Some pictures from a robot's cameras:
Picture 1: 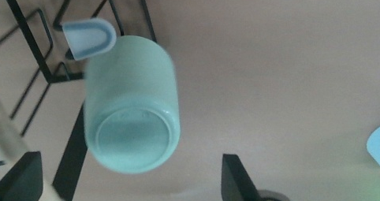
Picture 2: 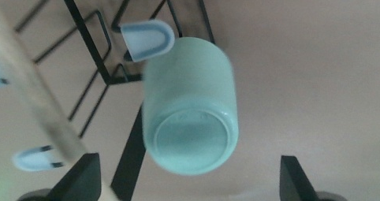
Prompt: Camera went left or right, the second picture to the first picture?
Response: Right.

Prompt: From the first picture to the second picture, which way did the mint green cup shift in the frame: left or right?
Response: Right.

